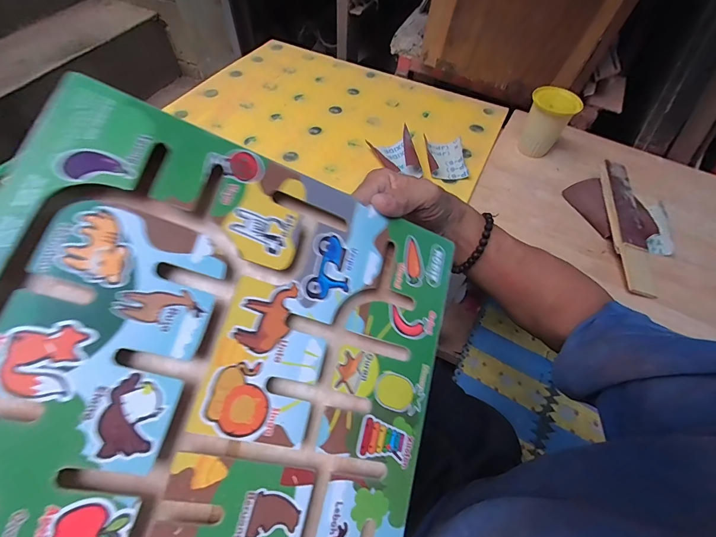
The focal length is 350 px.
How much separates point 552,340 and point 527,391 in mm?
436

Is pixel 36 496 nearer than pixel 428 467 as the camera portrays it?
Yes

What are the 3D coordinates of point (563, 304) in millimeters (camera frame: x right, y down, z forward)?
(224, 40, 383)

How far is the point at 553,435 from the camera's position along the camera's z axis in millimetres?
735

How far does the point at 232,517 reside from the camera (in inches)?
8.25

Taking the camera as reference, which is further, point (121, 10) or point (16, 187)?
point (121, 10)

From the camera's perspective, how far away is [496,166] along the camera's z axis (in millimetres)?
633

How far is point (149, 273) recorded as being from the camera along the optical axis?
0.212m

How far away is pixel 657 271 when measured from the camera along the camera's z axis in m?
0.516

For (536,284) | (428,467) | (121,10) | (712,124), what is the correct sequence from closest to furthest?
(536,284), (428,467), (712,124), (121,10)

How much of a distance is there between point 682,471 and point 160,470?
1.031 feet

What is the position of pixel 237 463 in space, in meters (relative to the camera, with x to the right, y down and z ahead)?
(-0.074, 0.119, 0.215)

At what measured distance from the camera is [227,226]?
236mm

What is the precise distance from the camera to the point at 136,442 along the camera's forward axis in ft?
0.644

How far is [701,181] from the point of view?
659 mm

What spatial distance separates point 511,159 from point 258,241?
0.564 m

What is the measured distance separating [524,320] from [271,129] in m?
0.547

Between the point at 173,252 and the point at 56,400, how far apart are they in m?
0.097

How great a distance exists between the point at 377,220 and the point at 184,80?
1513 millimetres

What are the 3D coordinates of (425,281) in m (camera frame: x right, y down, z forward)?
(0.057, 0.011, 0.296)

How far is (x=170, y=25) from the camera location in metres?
1.278

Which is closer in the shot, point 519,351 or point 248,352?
point 248,352

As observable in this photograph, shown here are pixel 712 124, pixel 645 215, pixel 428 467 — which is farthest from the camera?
pixel 712 124
